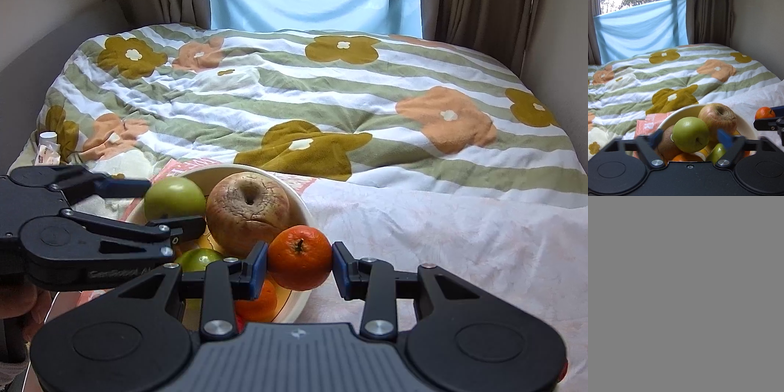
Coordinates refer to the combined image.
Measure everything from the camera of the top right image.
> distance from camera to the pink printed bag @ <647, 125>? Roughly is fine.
24 cm.
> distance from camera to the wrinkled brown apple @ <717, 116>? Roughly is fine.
18 cm.
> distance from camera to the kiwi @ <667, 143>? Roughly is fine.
17 cm.
